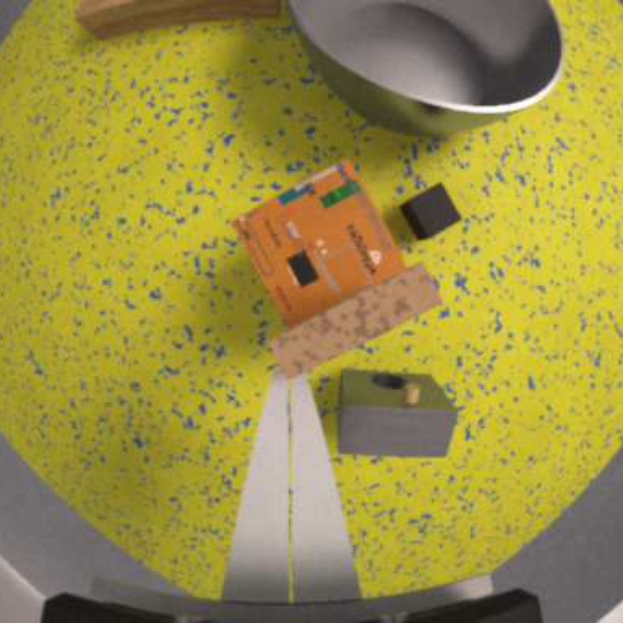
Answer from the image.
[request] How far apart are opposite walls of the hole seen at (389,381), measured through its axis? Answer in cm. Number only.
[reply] 3.1
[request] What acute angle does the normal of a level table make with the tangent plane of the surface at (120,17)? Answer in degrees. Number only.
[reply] 0
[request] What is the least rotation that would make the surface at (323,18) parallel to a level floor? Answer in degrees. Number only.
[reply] 72
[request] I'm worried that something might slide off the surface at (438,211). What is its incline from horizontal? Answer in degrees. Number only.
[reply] 0
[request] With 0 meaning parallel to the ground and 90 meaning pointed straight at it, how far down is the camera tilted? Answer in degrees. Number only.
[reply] 80
